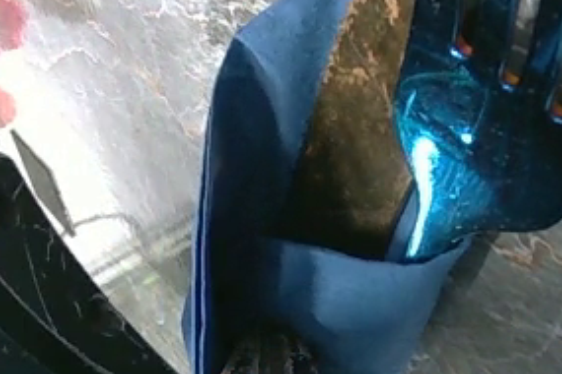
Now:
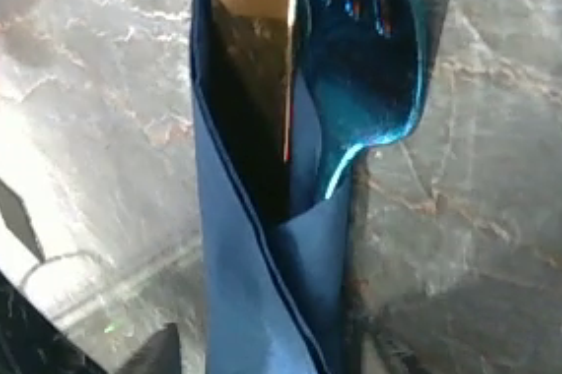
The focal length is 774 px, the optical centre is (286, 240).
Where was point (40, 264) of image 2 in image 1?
[70, 237]
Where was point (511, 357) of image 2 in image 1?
out of view
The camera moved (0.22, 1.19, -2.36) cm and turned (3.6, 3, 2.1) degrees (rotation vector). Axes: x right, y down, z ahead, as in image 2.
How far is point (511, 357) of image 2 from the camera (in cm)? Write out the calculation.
Same point in image 1: out of view, so can't triangulate
Depth by eye ≈ 12.1 cm
